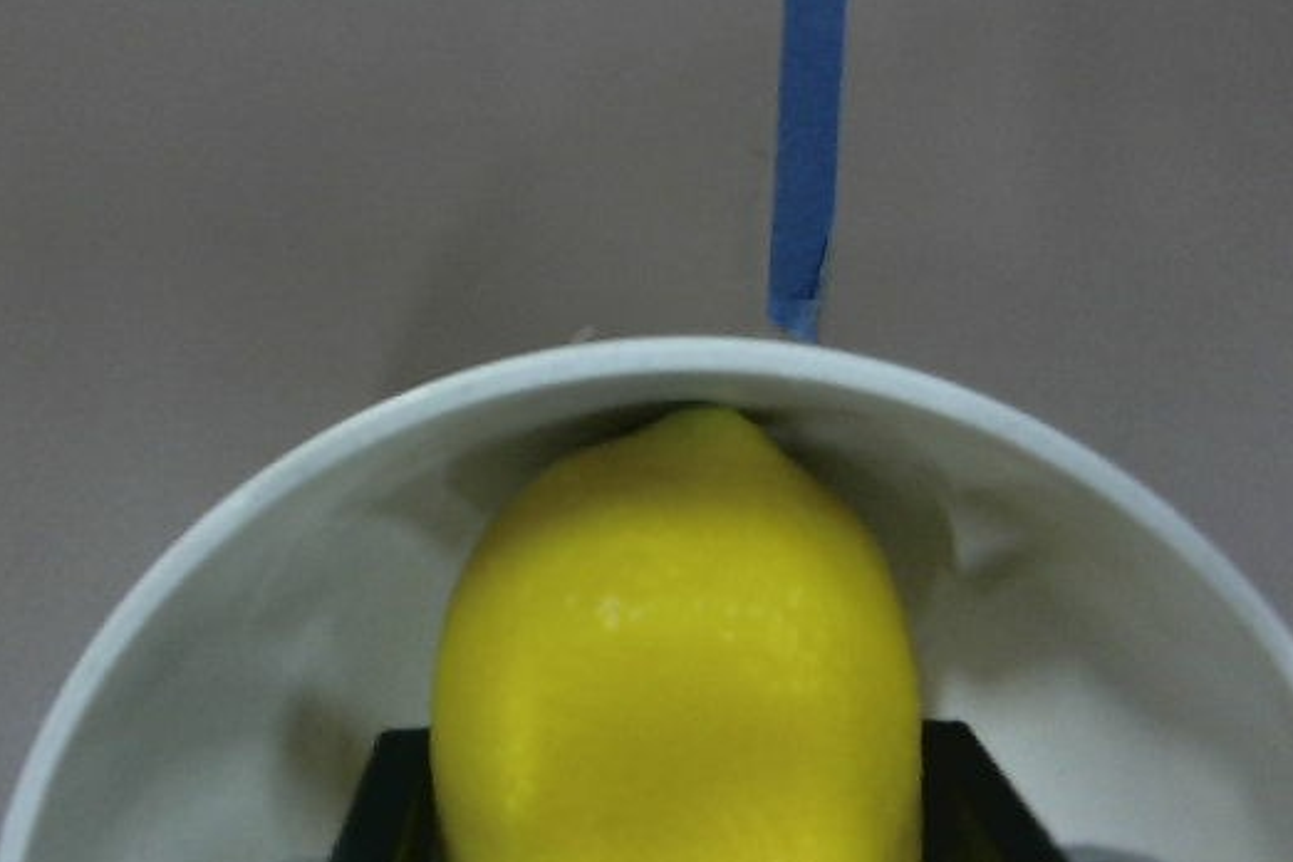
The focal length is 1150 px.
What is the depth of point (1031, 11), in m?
0.180
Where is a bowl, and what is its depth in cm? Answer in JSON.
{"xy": [1150, 704], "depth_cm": 17.8}
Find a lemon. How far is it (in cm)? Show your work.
Position in the image: (674, 717)
Edge pixels: (437, 683), (915, 683)
Apparent span = 915 - 437 = 478 px
Actual span ≈ 6.0 cm
Depth = focal length · actual span / apparent span = 1150 · 6.0 / 478 = 14.4 cm
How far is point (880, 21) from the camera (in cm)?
18.1
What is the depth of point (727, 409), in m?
0.171
